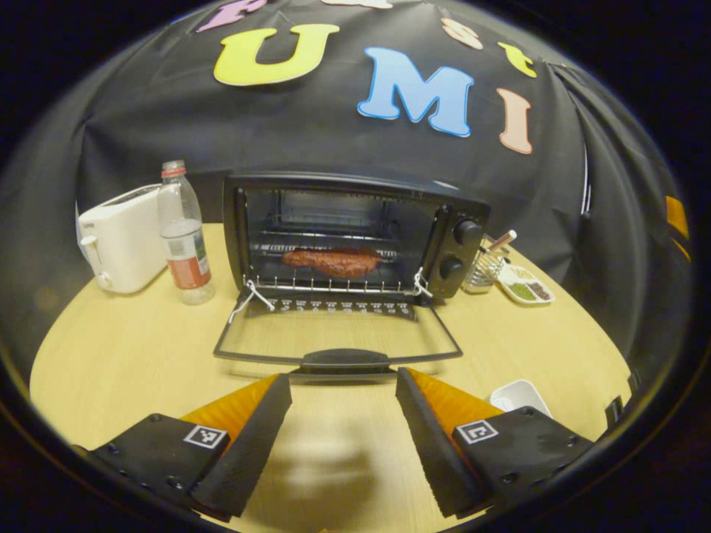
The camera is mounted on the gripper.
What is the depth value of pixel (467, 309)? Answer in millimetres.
Roughly 383 mm from the viewpoint.

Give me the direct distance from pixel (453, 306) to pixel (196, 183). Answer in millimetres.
Around 697 mm, point to point.

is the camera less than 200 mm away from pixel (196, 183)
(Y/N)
N

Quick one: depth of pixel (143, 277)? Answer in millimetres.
The depth is 307 mm.

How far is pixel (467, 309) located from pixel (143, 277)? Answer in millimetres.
About 598 mm.

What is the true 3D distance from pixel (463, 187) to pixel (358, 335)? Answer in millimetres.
Best guess: 617 mm.

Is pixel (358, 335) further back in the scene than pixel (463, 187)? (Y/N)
N

